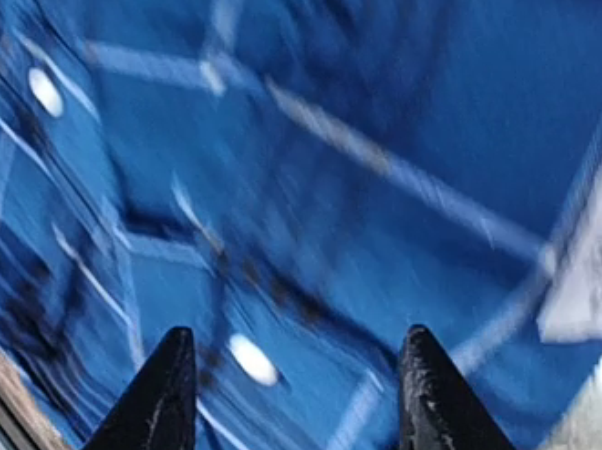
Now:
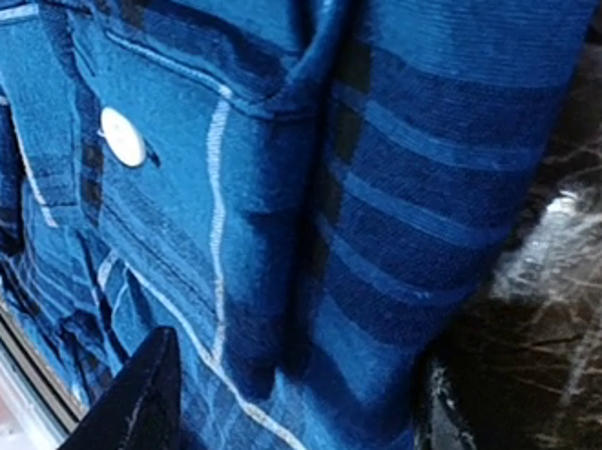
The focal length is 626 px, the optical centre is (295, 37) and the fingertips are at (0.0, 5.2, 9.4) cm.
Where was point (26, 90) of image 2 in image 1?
[155, 299]
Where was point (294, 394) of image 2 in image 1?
out of view
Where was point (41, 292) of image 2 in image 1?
[80, 399]
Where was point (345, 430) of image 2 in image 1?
out of view
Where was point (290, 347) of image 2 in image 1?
out of view
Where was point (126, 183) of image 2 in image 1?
[247, 386]
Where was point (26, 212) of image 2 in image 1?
[78, 338]
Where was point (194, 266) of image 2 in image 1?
[302, 447]
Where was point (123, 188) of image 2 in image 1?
[242, 387]
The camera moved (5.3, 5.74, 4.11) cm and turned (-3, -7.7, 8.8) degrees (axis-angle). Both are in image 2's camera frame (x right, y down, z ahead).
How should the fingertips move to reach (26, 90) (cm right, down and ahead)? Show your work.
Same point in image 1: (155, 299)
Lens distortion: noticeable, but triangulation still works here
Without the rotation = (155, 299) rotated by (3, 7.7, -8.8) degrees = (280, 269)
Parallax in x = 280 - 26 = 254 px
Pixels from centre = 280 - 295 = -15 px
Depth = (focal length × move right - pixels from centre × move ahead) / parallax = (626 × 5.3 - (-15) × 4.11) / 254 = (3317.8 - (-61.65)) / 254 = 3379.45 / 254 = 13.3 cm
Right of the camera ≈ -6.1 cm
Down from the camera ≈ 1.2 cm
Offset = (right, down, depth) - fingertips = (-6.1, 1.2, 13.3) - (0.0, 5.2, 9.4) = (-6.1, -4.0, 3.9) cm
Between the fingers? no
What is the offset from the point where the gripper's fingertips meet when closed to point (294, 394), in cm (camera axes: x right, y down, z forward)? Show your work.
Same point in image 1: out of view, so can't triangulate
Depth by eye ≈ 9.7 cm
Right of the camera ≈ 0.0 cm
Down from the camera ≈ 6.2 cm
Offset = (right, down, depth) - fingertips = (0.0, 6.2, 9.7) - (0.0, 5.2, 9.4) = (0.0, 1.0, 0.3) cm
Between the fingers? maybe
